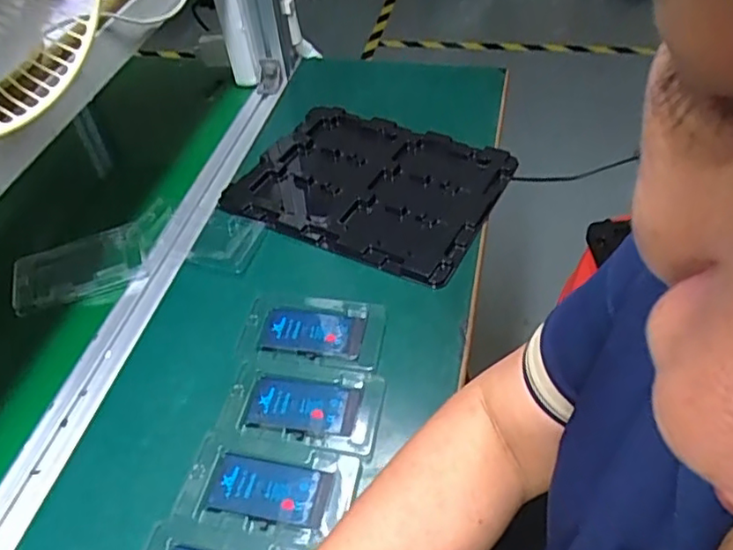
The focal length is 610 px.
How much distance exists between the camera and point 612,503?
27.1 cm

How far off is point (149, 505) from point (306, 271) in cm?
25.5

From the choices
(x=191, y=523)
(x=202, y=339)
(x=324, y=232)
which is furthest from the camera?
(x=324, y=232)

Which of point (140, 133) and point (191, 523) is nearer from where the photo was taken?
point (191, 523)

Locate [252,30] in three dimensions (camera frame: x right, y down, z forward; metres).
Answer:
(-0.146, -0.312, 0.781)

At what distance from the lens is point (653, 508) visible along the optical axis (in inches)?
9.88

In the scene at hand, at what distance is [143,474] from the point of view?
1.531 feet

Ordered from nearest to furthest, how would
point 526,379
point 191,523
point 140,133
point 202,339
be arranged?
point 526,379 → point 191,523 → point 202,339 → point 140,133

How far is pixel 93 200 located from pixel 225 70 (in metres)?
0.402

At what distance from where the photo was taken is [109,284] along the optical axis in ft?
2.005

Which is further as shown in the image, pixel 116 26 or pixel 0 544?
pixel 116 26

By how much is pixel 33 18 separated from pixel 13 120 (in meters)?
0.074

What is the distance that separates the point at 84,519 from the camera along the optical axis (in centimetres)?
44.4

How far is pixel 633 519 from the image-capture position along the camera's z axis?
10.21 inches

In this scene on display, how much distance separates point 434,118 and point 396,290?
1.115 feet

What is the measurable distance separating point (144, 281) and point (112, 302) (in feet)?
0.151

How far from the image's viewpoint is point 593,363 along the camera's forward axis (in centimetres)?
32.1

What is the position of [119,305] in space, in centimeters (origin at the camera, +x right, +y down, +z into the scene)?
(-24.1, 3.0, 59.7)

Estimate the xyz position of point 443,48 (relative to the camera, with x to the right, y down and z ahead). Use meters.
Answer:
(0.290, -0.855, 2.303)

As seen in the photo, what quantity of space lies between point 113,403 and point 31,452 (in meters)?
0.071

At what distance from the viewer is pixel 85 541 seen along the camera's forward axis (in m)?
0.433

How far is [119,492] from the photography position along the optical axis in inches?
18.06

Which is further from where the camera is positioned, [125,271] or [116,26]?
[125,271]
